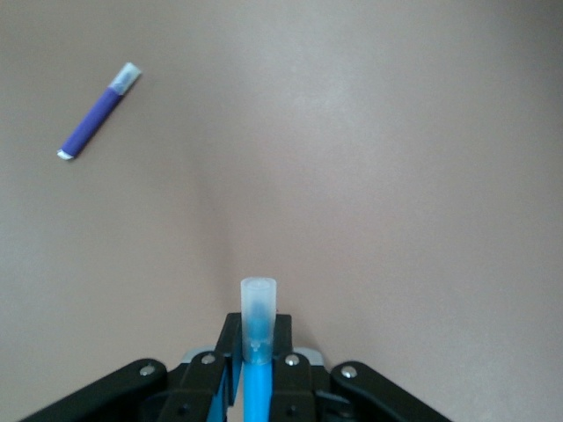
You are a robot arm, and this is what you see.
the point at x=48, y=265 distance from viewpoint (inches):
15.4
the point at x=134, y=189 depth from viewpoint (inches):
14.9
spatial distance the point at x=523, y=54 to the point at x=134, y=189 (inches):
16.5
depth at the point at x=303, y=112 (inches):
13.9
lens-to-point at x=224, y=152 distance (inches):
14.3
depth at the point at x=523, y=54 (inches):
12.6
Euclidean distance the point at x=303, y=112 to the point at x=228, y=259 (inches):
6.8
